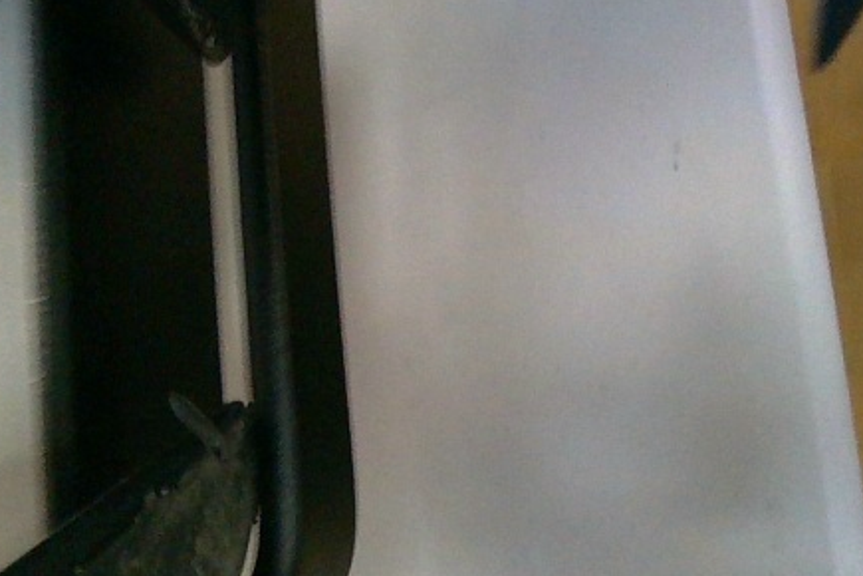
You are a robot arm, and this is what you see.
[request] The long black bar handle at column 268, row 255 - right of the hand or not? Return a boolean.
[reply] False
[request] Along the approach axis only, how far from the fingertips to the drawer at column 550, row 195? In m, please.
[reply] 0.166
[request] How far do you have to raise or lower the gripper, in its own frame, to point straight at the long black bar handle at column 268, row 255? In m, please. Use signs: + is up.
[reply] 0.025
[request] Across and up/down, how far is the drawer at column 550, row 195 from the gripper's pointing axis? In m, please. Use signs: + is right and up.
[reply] (0.005, -0.037)
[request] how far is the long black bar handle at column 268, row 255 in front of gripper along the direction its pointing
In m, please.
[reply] 0.006
